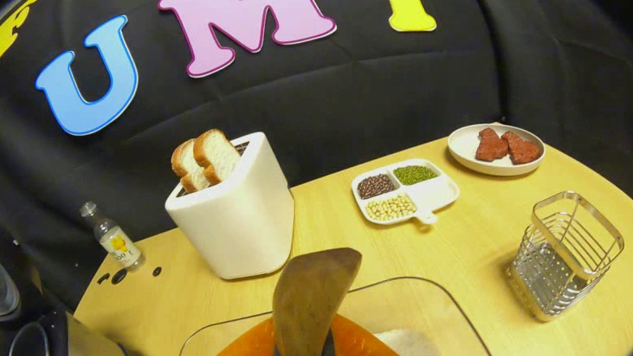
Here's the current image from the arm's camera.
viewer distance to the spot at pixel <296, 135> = 63.3 cm
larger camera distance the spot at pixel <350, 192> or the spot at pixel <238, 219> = the spot at pixel <350, 192>
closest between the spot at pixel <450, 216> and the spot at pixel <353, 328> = the spot at pixel <353, 328>
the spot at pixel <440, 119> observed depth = 71.3 cm
